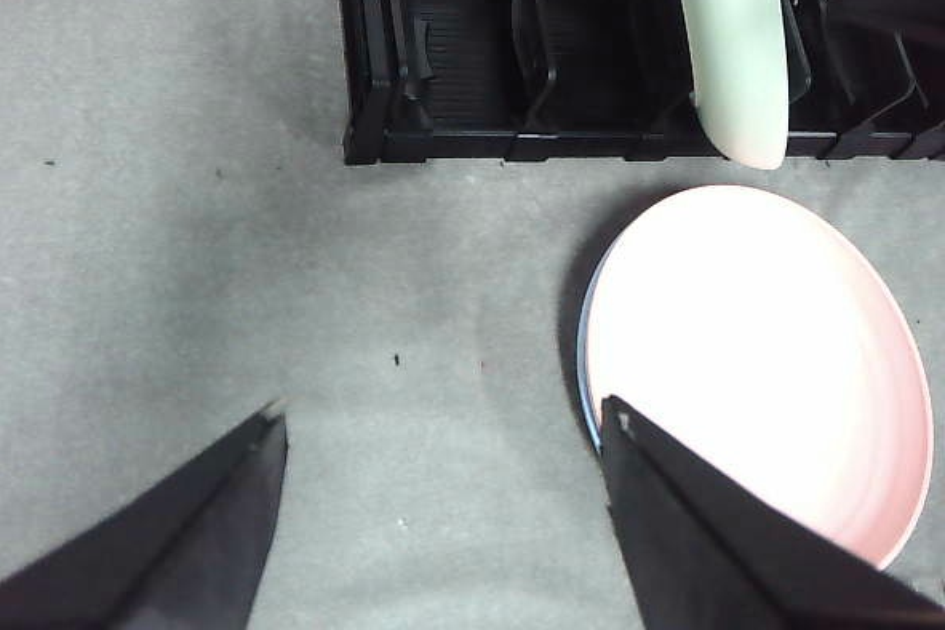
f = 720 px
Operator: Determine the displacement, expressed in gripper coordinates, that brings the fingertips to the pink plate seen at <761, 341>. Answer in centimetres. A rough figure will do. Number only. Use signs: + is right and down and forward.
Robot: [17, 12, 25]
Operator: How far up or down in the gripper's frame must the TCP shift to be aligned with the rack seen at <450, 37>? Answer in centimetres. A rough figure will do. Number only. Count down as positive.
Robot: -4
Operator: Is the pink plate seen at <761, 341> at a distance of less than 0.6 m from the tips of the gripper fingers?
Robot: yes
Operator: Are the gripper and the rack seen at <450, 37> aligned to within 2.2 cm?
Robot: no
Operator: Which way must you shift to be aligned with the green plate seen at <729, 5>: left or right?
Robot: right
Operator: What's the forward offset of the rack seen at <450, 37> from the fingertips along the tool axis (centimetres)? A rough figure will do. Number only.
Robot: 31
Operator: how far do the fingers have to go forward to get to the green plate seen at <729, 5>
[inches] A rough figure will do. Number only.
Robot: 7
